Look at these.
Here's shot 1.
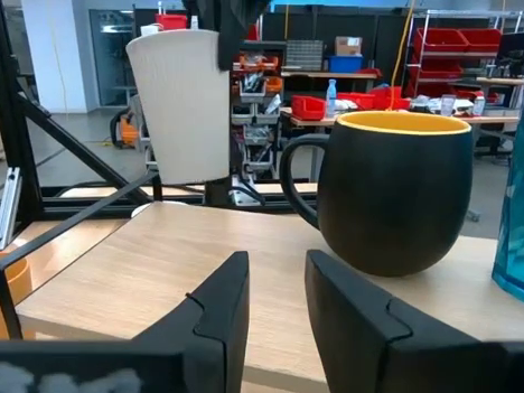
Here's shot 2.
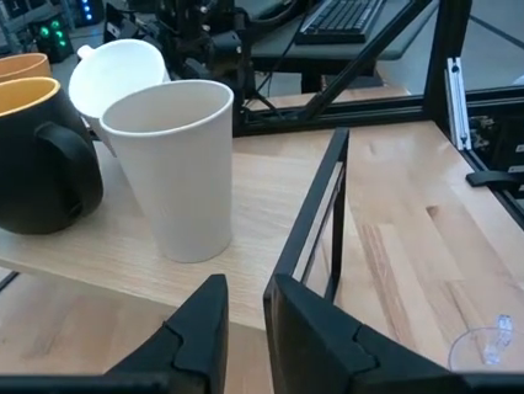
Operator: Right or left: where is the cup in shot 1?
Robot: left
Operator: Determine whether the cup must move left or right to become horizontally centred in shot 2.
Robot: right
